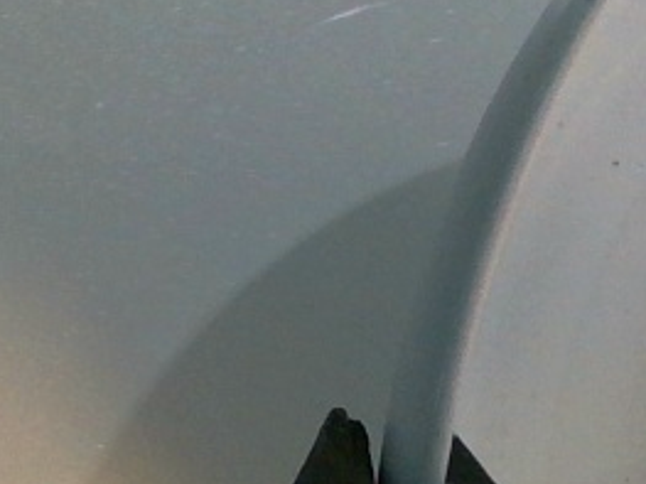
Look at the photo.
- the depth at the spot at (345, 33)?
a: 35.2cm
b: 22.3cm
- b
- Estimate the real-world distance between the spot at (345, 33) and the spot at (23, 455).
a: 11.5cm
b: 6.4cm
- a
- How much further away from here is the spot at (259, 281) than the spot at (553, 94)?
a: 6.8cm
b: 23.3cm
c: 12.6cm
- c
